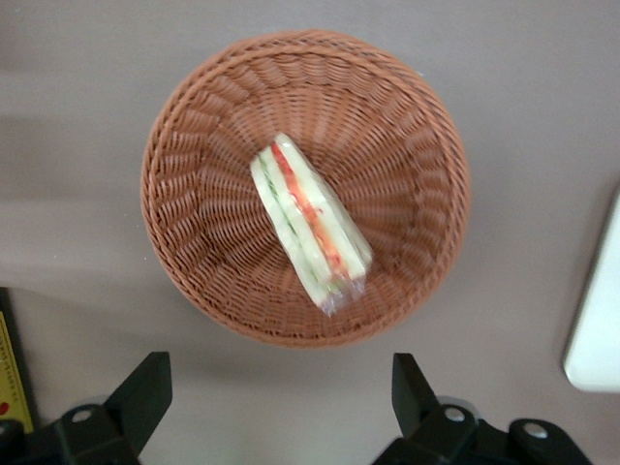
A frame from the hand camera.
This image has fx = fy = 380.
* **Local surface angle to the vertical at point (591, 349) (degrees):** 89
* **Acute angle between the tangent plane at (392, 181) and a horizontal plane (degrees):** 14
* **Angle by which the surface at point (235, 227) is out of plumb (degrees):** 83
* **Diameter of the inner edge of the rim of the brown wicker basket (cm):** 27
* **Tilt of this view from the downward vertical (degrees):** 21
